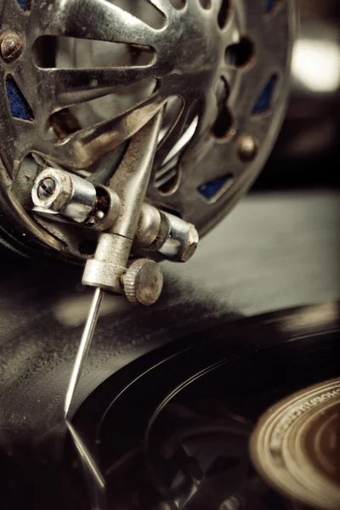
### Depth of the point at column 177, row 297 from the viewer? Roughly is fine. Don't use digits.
Fifteen centimetres.

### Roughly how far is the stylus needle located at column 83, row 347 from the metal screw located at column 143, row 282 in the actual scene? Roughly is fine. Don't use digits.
One centimetre.

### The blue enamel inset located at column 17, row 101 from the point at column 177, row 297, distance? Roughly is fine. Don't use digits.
Four centimetres.

